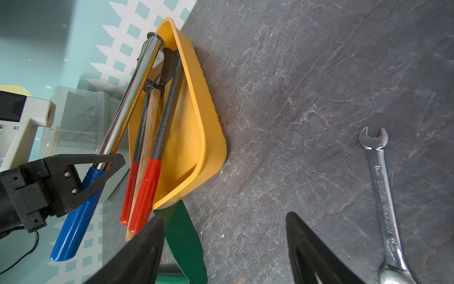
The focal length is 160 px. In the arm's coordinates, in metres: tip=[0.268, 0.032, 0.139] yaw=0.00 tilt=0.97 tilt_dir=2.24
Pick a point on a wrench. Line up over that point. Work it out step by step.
Wrench: pixel (378, 176)
Where the gripper would land: (298, 204)
Offset right in the picture: about 0.074 m
Offset up in the picture: about 0.030 m
Picture right, in the arm's axes = (cos(yaw), sin(yaw)) = (cos(0.00), sin(0.00)) = (1.000, 0.000)
Picture up, in the arm's axes = (-sin(yaw), cos(yaw)) = (0.000, 1.000)
Move = offset right * picture right + offset up * picture up = 0.074 * (1.000, 0.000) + 0.030 * (0.000, 1.000) = (0.074, 0.030) m
New position = tip + move = (0.268, 0.032) + (0.074, 0.030) = (0.342, 0.062) m
Distance to move = sqrt(0.074^2 + 0.030^2) = 0.080 m
Lined up to begin with (within 0.02 m)? 0.080 >= 0.02, so no
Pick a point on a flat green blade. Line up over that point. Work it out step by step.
Flat green blade: pixel (181, 233)
Where the gripper would land: (298, 204)
Offset right in the picture: about -0.190 m
Offset up in the picture: about -0.060 m
Picture right, in the arm's axes = (cos(yaw), sin(yaw)) = (cos(0.00), sin(0.00)) = (1.000, 0.000)
Picture up, in the arm's axes = (-sin(yaw), cos(yaw)) = (0.000, 1.000)
Move = offset right * picture right + offset up * picture up = -0.190 * (1.000, 0.000) + (-0.060) * (0.000, 1.000) = (-0.190, -0.060) m
New position = tip + move = (0.268, 0.032) + (-0.190, -0.060) = (0.078, -0.028) m
Distance to move = sqrt((-0.190)^2 + (-0.060)^2) = 0.199 m
Lined up to begin with (within 0.02 m)? 0.199 >= 0.02, so no
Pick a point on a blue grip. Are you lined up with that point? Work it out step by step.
Blue grip: pixel (74, 221)
Where the gripper would land: (298, 204)
Offset right in the picture: about -0.228 m
Offset up in the picture: about -0.026 m
Picture right, in the arm's axes = (cos(yaw), sin(yaw)) = (cos(0.00), sin(0.00)) = (1.000, 0.000)
Picture up, in the arm's axes = (-sin(yaw), cos(yaw)) = (0.000, 1.000)
Move = offset right * picture right + offset up * picture up = -0.228 * (1.000, 0.000) + (-0.026) * (0.000, 1.000) = (-0.228, -0.026) m
New position = tip + move = (0.268, 0.032) + (-0.228, -0.026) = (0.040, 0.006) m
Distance to move = sqrt((-0.228)^2 + (-0.026)^2) = 0.229 m
Lined up (within 0.02 m)? 0.229 >= 0.02, so no
